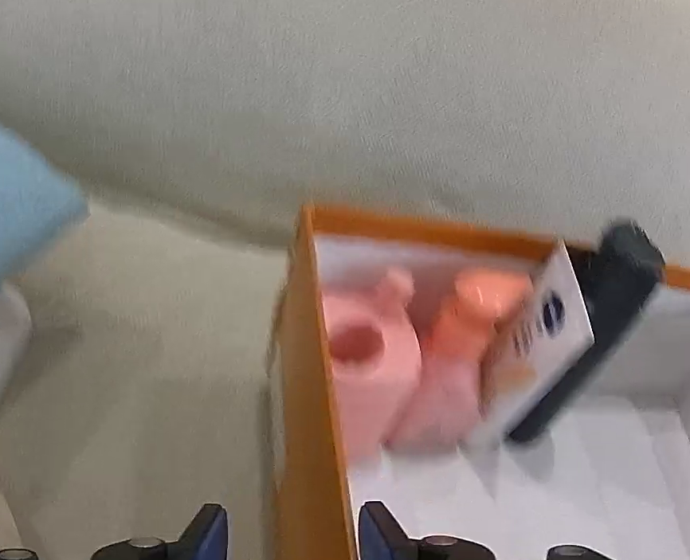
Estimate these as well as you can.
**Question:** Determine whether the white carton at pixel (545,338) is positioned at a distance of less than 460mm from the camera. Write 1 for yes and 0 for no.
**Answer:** 1

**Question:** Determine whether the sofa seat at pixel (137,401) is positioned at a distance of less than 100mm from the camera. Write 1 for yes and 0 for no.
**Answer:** 0

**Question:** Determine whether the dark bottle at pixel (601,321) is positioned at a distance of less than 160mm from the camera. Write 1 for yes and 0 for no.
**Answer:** 0

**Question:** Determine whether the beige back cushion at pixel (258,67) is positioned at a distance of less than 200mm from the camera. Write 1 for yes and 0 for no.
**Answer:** 0

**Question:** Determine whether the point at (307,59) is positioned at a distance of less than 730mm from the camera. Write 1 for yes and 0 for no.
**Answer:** 1

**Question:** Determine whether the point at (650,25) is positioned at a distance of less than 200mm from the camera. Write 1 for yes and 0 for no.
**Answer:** 0

